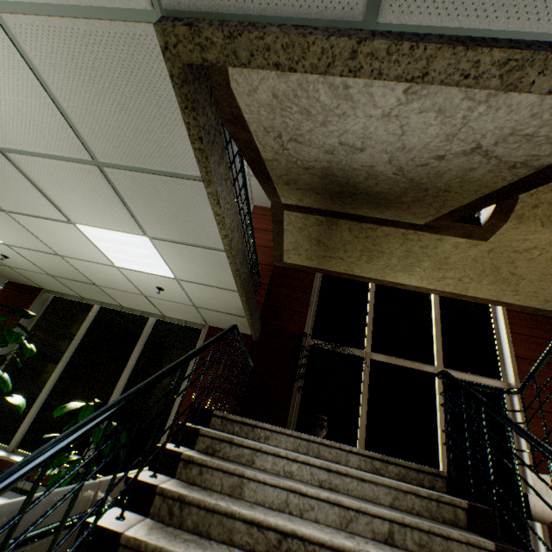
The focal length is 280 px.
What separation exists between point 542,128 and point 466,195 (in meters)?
1.28

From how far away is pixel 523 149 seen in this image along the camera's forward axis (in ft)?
6.10

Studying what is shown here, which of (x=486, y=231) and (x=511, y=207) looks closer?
(x=511, y=207)

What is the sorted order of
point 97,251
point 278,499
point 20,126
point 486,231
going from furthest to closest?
point 486,231
point 97,251
point 20,126
point 278,499

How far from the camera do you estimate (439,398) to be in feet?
16.8

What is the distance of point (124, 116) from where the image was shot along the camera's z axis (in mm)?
1894

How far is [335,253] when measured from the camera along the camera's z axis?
220 inches

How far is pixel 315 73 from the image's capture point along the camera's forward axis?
1333 millimetres

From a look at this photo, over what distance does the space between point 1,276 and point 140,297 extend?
12.5 ft

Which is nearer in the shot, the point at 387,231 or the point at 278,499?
the point at 278,499

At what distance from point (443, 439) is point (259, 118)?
226 inches

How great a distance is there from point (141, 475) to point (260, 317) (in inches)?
159

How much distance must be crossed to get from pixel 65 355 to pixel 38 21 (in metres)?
6.01

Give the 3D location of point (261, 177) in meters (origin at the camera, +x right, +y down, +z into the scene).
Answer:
(-0.18, -1.25, 3.49)

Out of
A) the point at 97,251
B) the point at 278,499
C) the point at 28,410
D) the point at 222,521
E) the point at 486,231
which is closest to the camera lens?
the point at 222,521

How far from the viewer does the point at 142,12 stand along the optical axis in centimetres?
137

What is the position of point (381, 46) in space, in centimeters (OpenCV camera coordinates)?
(45, -99, 119)

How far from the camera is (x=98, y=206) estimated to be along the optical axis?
9.56 feet

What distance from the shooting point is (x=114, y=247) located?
12.0ft

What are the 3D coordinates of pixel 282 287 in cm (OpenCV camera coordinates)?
(15, 26, 623)

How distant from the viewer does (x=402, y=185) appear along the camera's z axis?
9.45 feet

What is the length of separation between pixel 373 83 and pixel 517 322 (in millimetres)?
6393

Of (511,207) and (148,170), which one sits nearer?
(148,170)
